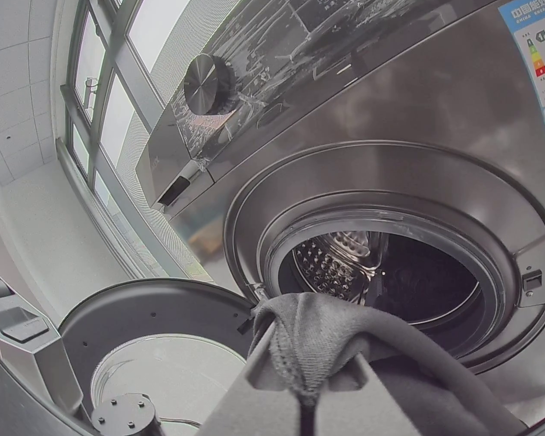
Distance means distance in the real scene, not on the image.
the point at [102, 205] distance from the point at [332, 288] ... 360.4 centimeters
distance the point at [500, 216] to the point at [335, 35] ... 19.5 centimeters
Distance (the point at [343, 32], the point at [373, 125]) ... 7.0 centimeters
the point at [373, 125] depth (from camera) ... 14.4 centimeters
